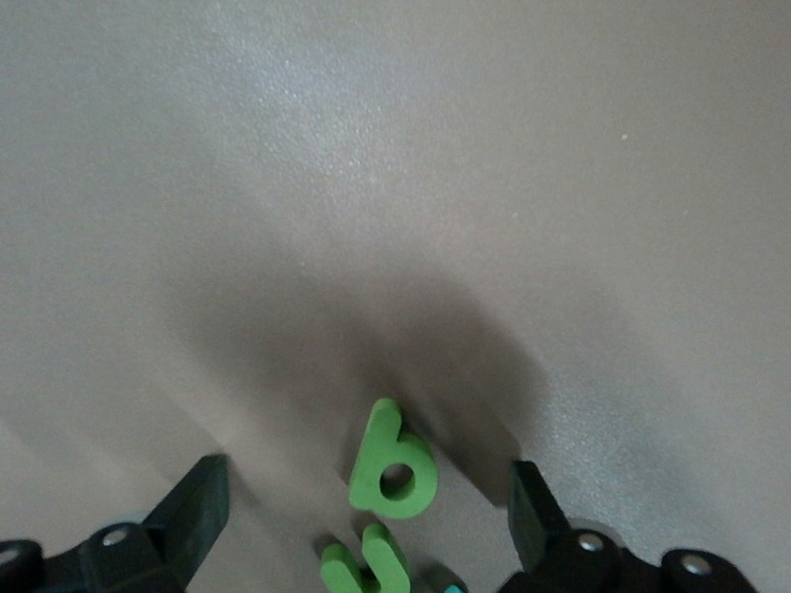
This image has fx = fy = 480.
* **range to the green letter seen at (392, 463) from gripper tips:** 2cm
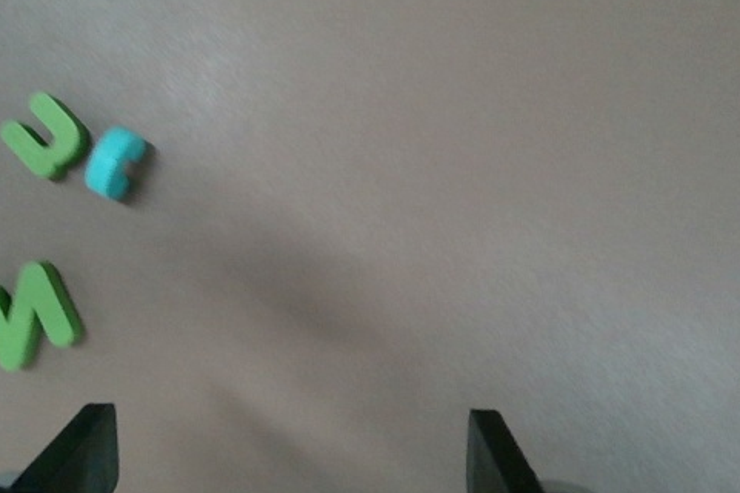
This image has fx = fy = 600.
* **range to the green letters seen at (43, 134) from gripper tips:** 14cm
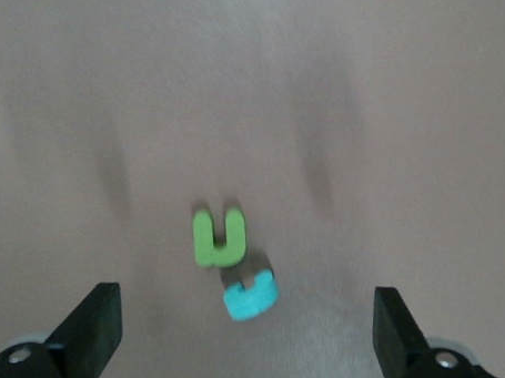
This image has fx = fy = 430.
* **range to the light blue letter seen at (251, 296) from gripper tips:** 2cm
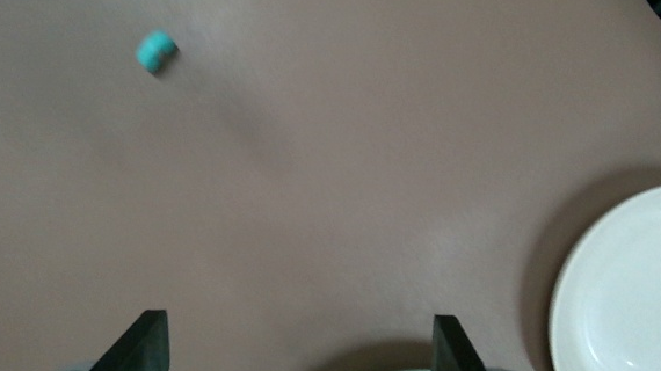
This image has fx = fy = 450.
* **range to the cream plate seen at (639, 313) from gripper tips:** 29cm
